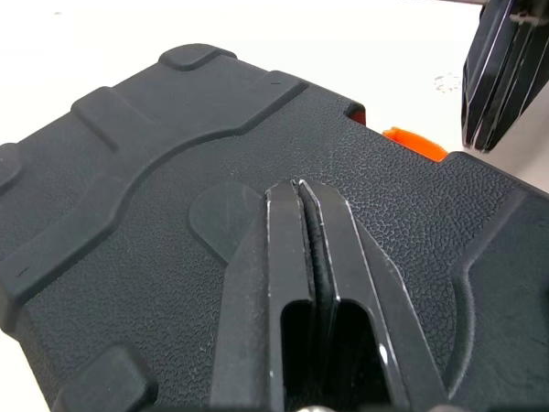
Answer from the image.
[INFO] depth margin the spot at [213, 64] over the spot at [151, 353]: 0.084m
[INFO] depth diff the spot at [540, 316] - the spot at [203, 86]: -0.080m
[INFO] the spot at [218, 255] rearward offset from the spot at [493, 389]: 0.026m
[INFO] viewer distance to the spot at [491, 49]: 0.140m
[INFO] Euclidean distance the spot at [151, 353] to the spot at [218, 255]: 0.031m
